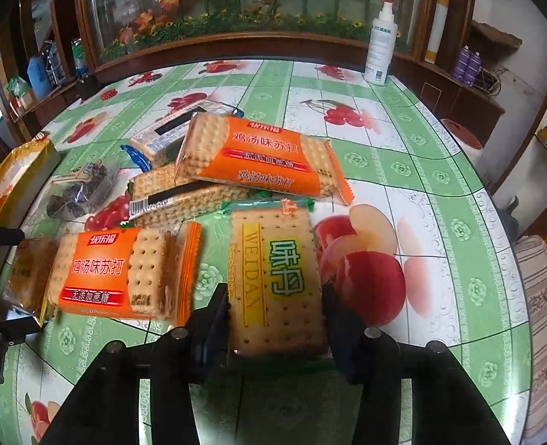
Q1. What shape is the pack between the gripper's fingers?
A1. It is roughly rectangular, standing taller than it is wide in the view.

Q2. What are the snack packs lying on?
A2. They are lying on a green and white checked tablecloth printed with fruit.

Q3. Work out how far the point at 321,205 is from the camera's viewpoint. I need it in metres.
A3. 0.166 m

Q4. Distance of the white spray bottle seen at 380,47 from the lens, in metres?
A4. 0.283 m

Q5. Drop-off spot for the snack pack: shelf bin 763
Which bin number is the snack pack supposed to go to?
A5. The snack pack should go to shelf bin 763.

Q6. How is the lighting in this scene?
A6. Fairly bright and even

